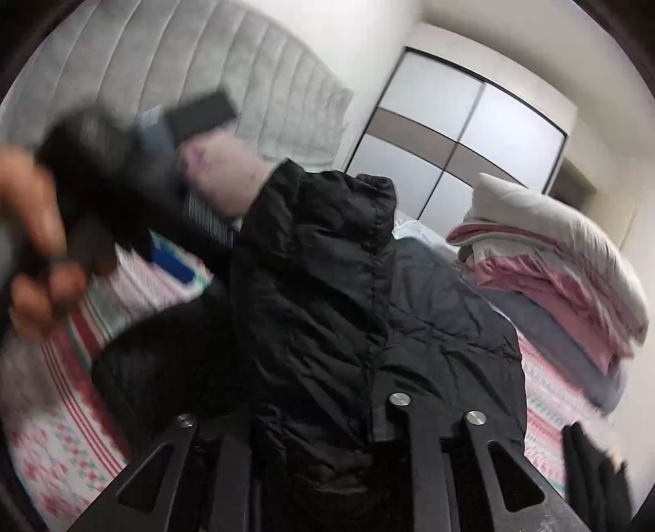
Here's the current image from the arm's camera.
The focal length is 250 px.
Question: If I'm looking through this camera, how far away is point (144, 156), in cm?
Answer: It's about 9.7 cm away.

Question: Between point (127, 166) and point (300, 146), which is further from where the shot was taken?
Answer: That's point (300, 146).

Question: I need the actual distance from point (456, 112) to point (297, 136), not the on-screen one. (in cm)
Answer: Around 138.0 cm, point to point.

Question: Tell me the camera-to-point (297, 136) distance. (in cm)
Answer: Looks like 111.8 cm.

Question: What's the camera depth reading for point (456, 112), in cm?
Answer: Roughly 147.9 cm from the viewpoint.

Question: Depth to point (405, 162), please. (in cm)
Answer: Depth: 175.4 cm.

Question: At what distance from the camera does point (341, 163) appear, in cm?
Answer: The camera is 180.6 cm from point (341, 163).

